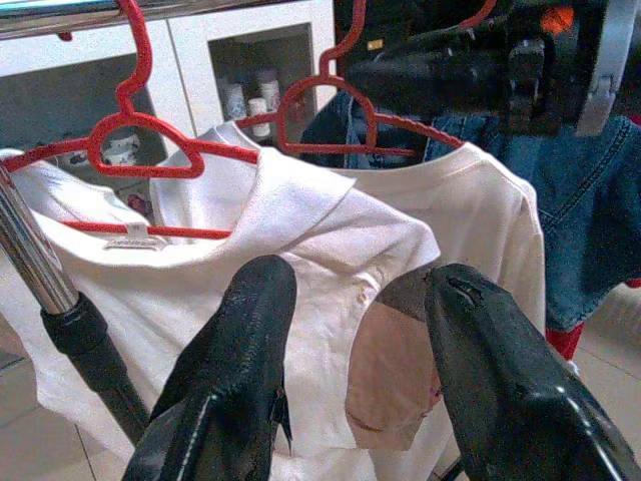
Tell me the distance from the camera to the white shirt @ [331, 219]. Give it in inches.
9.5 inches

From the camera, how far is the point at [598, 222]? Give it in inches.
17.0 inches

Estimate the camera's range to the point at [504, 225]. Give it in inches.
12.4 inches

Tell me whether the point at [525, 119] is closer to the camera than the point at [389, 379]. Return a boolean.
True

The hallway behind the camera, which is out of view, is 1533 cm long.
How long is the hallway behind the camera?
1533 cm

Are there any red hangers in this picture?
Yes, there are red hangers in view.

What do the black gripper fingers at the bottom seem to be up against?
White fabric

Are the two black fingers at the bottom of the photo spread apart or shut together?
The gripper is open, with a gap between its fingers.

